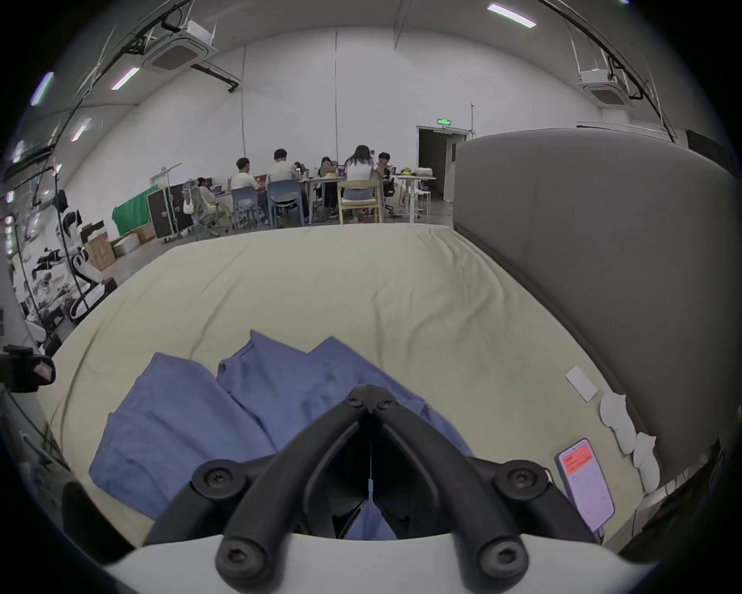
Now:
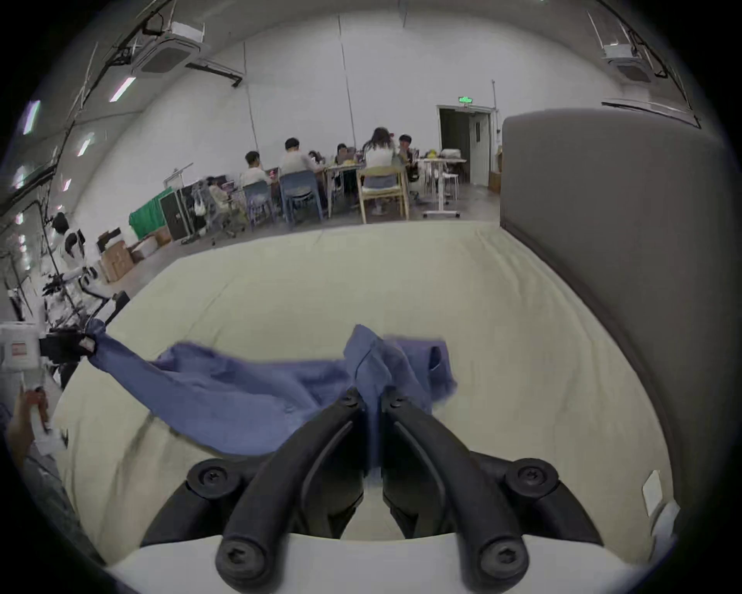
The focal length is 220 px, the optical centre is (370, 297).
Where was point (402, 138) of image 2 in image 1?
[382, 156]
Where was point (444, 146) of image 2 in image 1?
[420, 165]
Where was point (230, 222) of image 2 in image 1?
[215, 223]
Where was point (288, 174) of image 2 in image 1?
[275, 181]
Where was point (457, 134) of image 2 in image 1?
[434, 154]
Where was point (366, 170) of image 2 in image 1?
[346, 182]
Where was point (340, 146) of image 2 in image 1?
[324, 159]
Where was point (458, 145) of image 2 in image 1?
[432, 164]
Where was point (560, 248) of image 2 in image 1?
[489, 236]
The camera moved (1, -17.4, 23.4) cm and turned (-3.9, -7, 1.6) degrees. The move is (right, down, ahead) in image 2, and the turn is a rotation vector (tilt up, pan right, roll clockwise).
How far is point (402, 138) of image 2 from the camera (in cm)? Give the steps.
Same point in image 1: (382, 156)
Lens distortion: too large to triangulate
Depth ~ 320.4 cm
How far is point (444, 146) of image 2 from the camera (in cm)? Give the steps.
Same point in image 1: (420, 165)
Lens distortion: too large to triangulate
Depth ~ 487.6 cm
